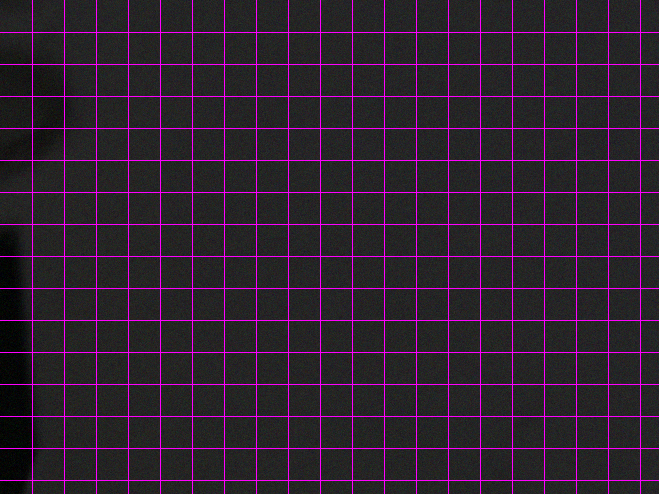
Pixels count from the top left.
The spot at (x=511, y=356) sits 23.1 centimeters from the camera.
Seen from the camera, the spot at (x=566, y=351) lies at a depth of 23.1 centimeters.
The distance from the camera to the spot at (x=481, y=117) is 30.5 centimeters.
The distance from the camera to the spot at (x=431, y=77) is 32.2 centimeters.
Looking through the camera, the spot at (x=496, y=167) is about 28.6 centimeters away.
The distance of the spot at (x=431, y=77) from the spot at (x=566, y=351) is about 11.8 centimeters.
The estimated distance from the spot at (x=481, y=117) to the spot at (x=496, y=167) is 2.5 centimeters.
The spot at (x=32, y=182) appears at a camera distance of 28.9 centimeters.
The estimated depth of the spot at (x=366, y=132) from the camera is 30.1 centimeters.
